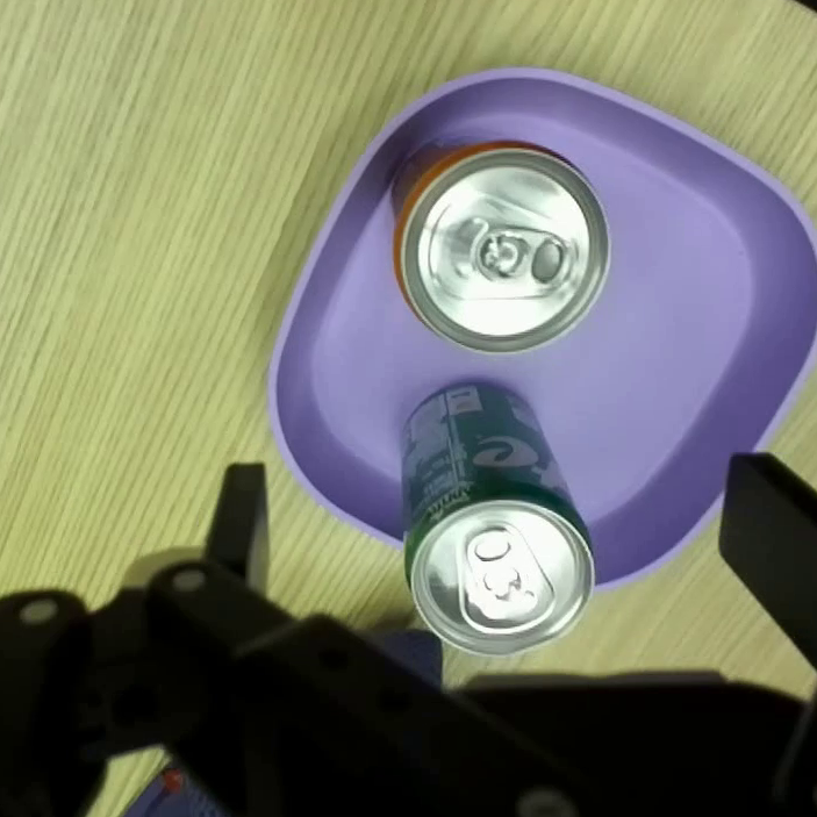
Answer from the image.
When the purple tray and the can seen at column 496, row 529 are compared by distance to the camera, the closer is the can.
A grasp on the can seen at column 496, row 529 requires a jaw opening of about 5.1 cm.
